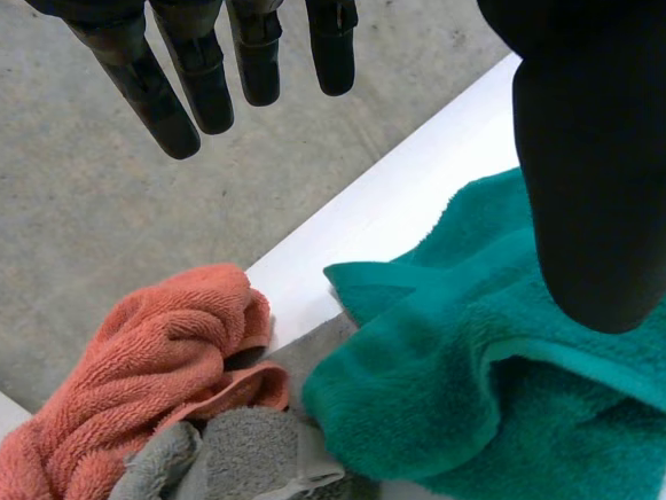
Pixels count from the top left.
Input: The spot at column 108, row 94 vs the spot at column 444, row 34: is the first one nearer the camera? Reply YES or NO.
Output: YES
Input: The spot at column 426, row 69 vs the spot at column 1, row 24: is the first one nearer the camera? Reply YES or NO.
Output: NO
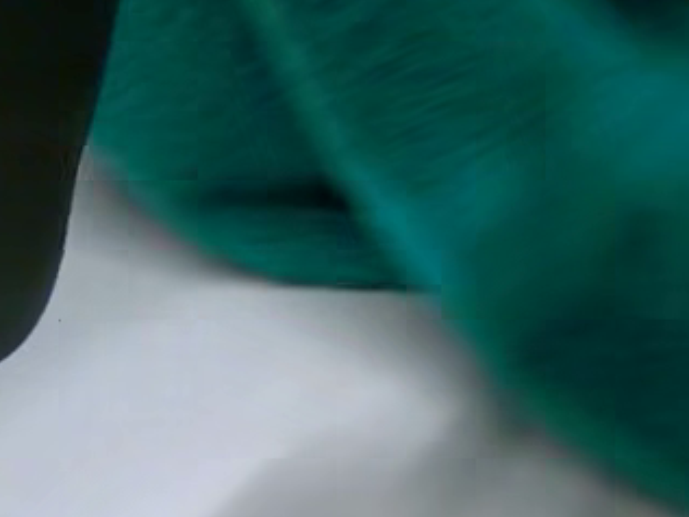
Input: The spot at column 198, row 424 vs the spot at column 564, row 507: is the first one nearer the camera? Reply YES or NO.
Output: NO
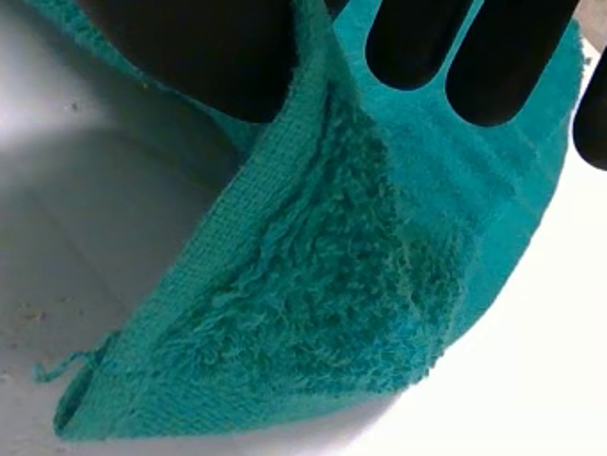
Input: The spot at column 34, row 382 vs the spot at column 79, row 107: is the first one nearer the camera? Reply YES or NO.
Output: YES
